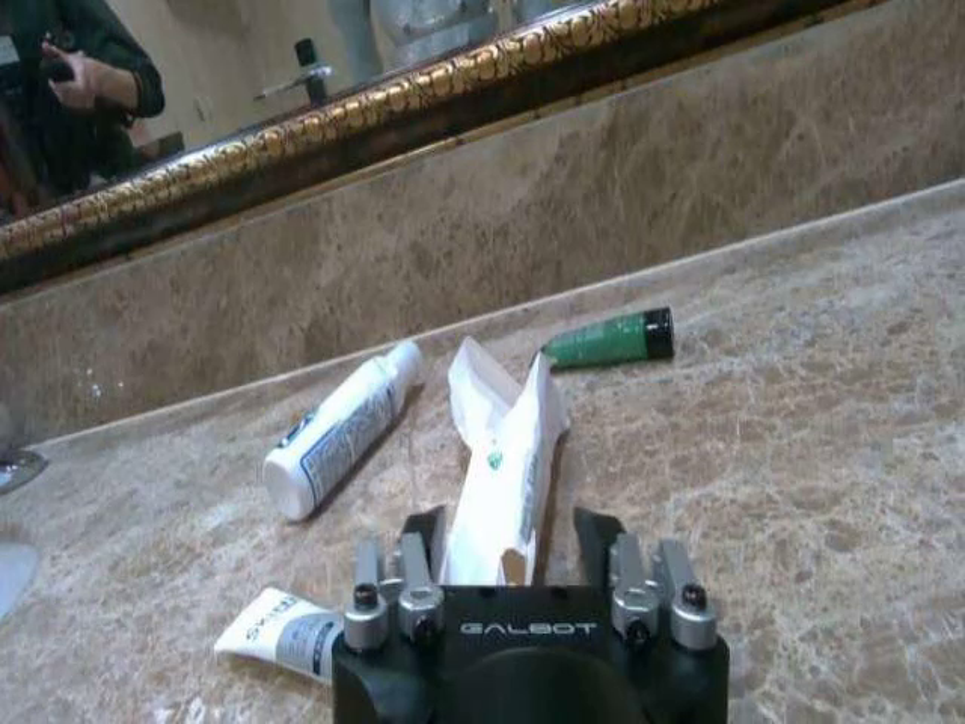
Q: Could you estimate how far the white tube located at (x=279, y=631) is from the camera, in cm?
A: About 22 cm.
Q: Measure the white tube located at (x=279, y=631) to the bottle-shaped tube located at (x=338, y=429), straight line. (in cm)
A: That's roughly 12 cm.
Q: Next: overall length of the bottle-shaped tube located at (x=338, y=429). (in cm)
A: 14 cm or so.
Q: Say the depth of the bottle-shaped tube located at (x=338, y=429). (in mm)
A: Roughly 321 mm from the viewpoint.
